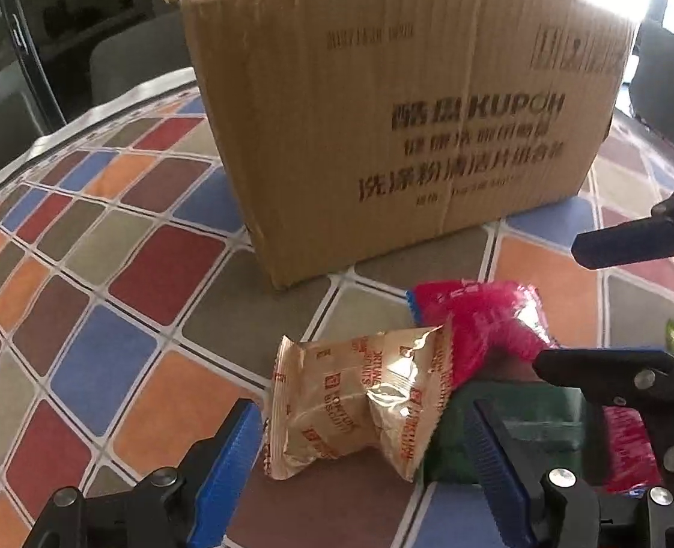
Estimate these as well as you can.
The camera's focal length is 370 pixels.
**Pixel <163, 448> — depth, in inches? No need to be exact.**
The distance between the lens and pixel <163, 448> is 6 in.

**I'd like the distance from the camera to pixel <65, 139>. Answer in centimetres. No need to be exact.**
Pixel <65, 139> appears at a camera distance of 43 cm.

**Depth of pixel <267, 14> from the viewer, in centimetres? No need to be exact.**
From where the picture was taken, pixel <267, 14> is about 9 cm away.

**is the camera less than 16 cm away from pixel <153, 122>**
no

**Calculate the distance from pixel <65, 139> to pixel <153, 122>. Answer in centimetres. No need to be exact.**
The distance of pixel <65, 139> from pixel <153, 122> is about 21 cm.

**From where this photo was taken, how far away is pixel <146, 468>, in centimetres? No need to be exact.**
Pixel <146, 468> is at a depth of 14 cm.

